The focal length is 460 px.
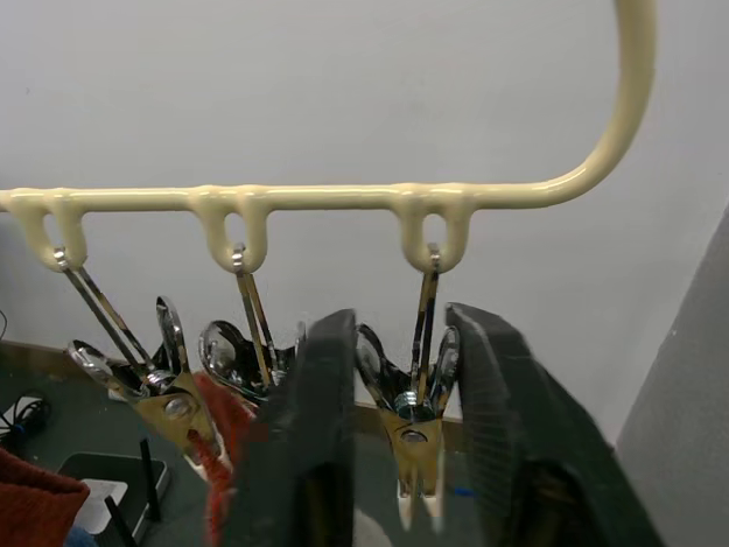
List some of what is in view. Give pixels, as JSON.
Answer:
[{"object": "clip", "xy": [411, 405]}]

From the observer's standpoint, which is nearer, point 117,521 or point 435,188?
point 435,188

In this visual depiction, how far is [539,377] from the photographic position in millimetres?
73

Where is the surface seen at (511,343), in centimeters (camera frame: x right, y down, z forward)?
(2.7, 1.3, 8.3)

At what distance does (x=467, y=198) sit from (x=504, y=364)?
40 mm

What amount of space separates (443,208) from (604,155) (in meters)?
0.040

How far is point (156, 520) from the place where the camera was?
896mm

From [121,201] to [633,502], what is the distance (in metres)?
0.129

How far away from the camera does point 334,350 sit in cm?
8.1

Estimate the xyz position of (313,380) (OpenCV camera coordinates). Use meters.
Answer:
(-0.008, 0.017, 0.072)

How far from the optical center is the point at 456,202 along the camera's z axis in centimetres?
9.9

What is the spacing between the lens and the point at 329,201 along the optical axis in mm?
123

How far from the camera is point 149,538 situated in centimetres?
87.9

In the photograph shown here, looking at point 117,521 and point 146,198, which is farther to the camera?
point 117,521

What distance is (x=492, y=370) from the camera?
0.076 m

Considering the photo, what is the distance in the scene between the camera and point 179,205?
0.386 feet

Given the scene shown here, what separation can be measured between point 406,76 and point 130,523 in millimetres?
986
